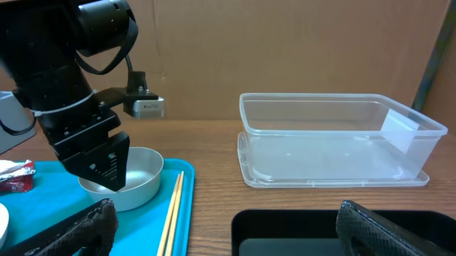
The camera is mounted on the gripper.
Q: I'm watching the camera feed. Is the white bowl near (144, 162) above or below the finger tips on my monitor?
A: above
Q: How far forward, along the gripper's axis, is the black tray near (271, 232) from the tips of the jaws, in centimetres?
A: around 13.6 cm
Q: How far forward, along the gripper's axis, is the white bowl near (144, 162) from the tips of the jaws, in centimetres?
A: around 27.0 cm
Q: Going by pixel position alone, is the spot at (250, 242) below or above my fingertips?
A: below
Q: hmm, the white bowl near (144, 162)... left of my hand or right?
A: left
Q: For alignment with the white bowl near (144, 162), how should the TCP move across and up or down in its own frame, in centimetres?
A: 14.4 cm to the left, 15.4 cm down
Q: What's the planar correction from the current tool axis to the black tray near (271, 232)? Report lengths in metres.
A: 0.056 m to the right, 0.168 m down
